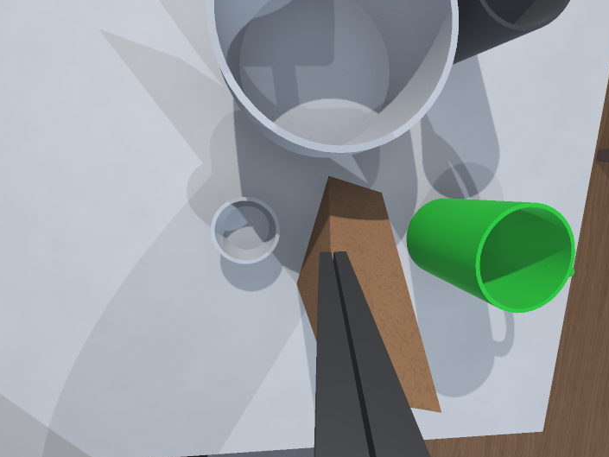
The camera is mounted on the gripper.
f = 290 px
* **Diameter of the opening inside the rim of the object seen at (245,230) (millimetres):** 50
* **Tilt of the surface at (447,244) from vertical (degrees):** 0
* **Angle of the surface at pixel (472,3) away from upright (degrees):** 8
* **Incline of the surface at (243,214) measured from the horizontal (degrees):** 0
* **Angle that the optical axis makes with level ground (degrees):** 79
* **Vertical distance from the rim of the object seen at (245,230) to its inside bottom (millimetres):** 18
